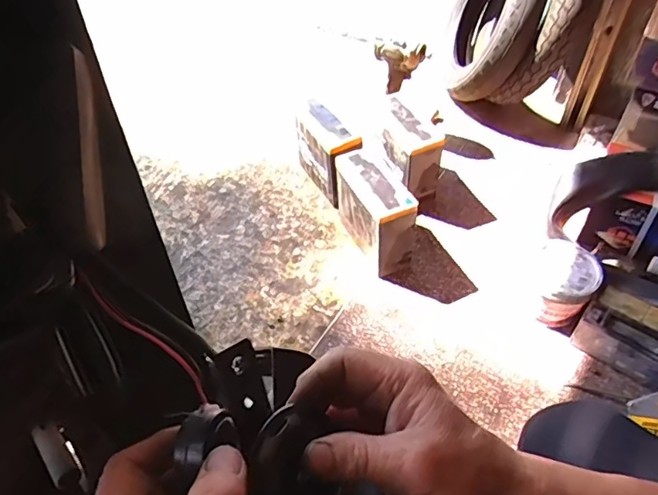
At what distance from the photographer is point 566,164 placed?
1135 mm

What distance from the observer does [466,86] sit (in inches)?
48.57

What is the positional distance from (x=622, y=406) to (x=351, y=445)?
0.725 metres

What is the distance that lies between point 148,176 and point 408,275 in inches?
25.53

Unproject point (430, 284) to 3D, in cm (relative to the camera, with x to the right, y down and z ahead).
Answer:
(19.1, 6.9, 98.8)

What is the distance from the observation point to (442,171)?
1187 millimetres

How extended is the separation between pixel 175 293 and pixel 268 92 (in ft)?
4.866

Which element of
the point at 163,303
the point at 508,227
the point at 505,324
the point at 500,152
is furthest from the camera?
the point at 500,152

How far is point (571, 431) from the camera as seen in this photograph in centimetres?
53.1

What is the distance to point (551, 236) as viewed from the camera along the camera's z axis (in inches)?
36.92

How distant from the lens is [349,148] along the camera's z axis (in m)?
1.019

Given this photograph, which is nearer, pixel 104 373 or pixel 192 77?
pixel 104 373

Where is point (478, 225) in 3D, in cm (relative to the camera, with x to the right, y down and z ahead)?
(30.6, -4.5, 107.8)

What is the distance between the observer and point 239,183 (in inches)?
46.97

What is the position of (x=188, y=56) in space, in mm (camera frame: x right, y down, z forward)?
(-489, -660, 1824)

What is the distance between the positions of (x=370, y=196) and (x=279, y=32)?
1051 millimetres

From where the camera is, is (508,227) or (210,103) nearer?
(508,227)

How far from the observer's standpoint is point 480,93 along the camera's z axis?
1246 mm

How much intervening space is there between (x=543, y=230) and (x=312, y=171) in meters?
0.495

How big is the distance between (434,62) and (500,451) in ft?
3.785

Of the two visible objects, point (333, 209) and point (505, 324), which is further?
point (333, 209)

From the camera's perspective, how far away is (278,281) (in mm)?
1015

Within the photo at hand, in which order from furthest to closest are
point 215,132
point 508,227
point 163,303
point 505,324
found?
point 215,132
point 508,227
point 505,324
point 163,303
